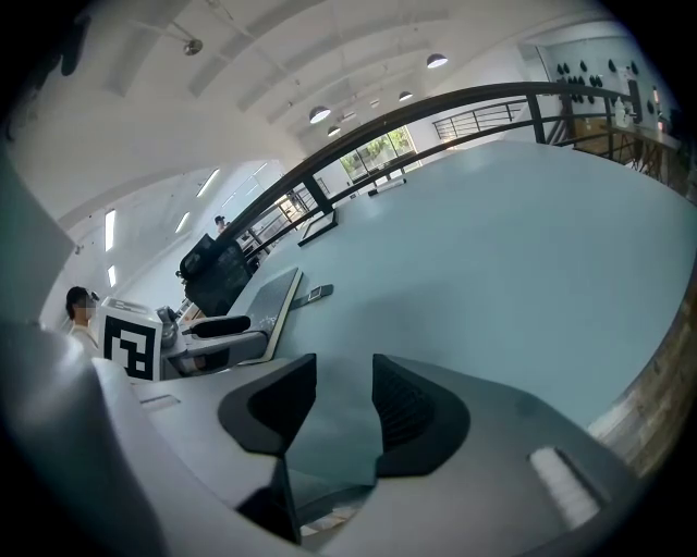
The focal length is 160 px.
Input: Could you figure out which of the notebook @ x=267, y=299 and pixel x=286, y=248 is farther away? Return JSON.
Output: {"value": "pixel x=286, y=248"}
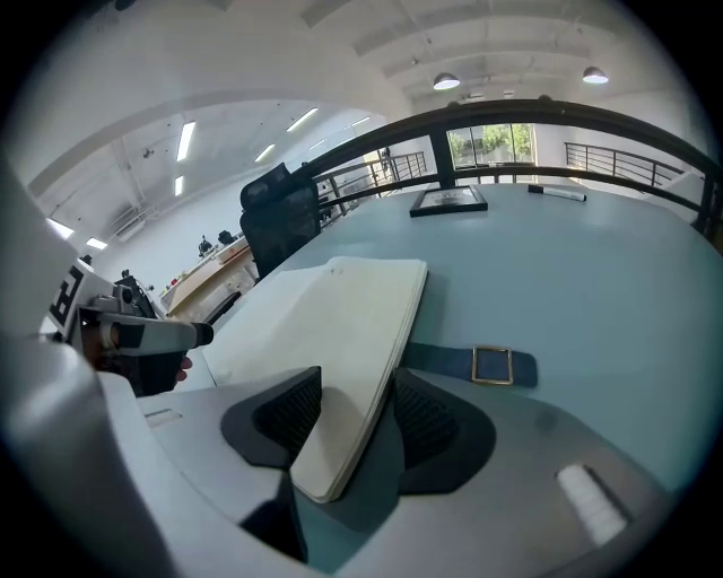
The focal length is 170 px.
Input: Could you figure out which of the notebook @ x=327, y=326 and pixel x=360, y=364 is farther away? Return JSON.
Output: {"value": "notebook @ x=327, y=326"}
